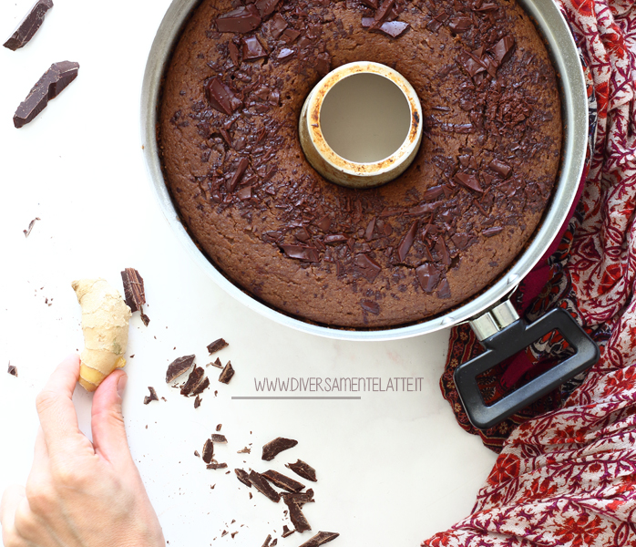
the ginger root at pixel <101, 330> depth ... 50.9 centimetres
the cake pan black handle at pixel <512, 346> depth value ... 46.1 centimetres
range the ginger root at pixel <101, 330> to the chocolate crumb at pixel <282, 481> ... 15.2 centimetres
